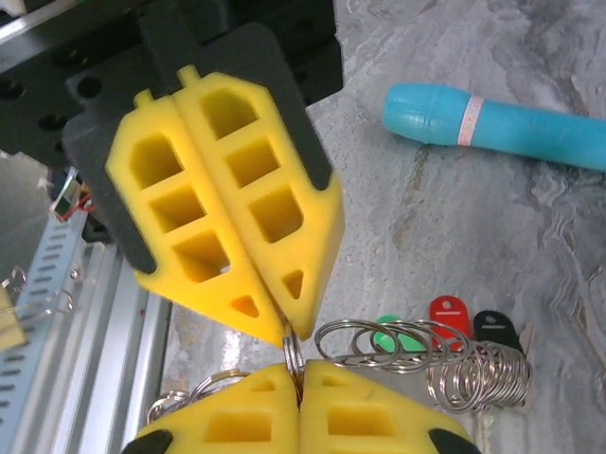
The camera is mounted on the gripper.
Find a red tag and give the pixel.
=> (449, 315)
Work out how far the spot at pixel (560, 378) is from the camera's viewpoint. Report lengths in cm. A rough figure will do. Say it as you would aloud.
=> twenty-two centimetres
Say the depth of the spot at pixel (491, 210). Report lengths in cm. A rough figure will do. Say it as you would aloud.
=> twenty-nine centimetres
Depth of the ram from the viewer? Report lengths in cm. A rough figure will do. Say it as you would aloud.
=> ram not found
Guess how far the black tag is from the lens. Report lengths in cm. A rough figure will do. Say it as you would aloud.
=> twenty-four centimetres
